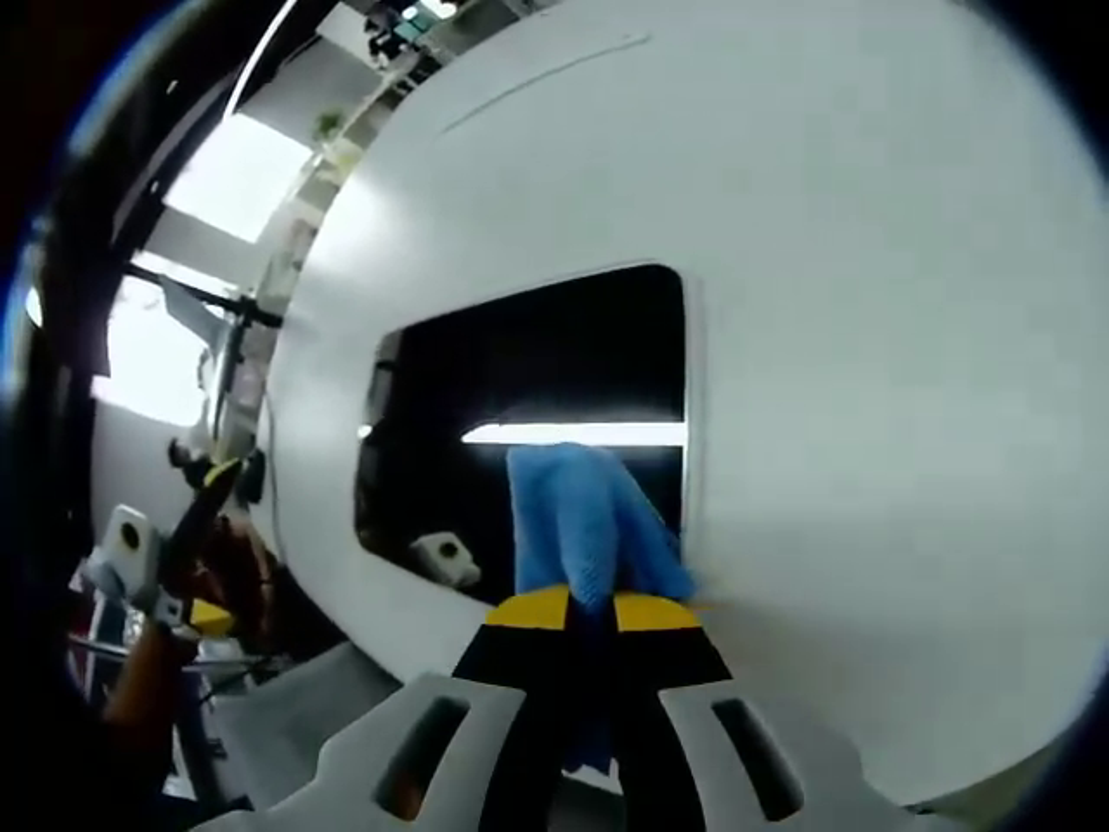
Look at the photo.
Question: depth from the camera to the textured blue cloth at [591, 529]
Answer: 11.1 centimetres

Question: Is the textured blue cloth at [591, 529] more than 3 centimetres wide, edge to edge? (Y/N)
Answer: Y

